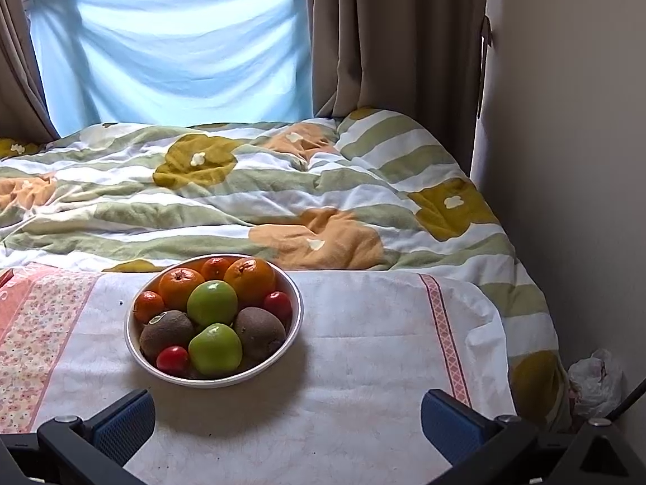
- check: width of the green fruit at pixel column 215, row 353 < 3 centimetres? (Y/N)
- N.
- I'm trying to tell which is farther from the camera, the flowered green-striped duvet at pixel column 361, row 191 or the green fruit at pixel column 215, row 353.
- The flowered green-striped duvet.
